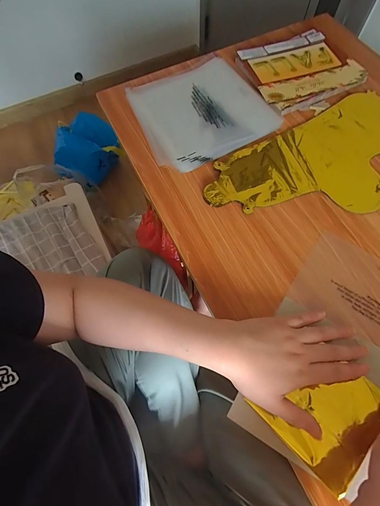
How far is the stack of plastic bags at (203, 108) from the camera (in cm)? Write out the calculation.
Opposite edges: (155, 159), (270, 107)
Actual size ≈ 23.3 cm
Size in pixels = sqrt((270 - 155)^2 + (159 - 107)^2) = 126 px
Focal length ≈ 270 px
Depth = focal length * actual size / size in pixels = 270 * 23.3 / 126 = 49.9 cm
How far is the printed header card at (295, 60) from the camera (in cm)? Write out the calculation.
Opposite edges: (240, 60), (324, 36)
Actual size ≈ 17.1 cm
Size in pixels = sqrt((324 - 240)^2 + (60 - 36)^2) = 87 px
Depth = focal length * actual size / size in pixels = 270 * 17.1 / 87 = 53.1 cm
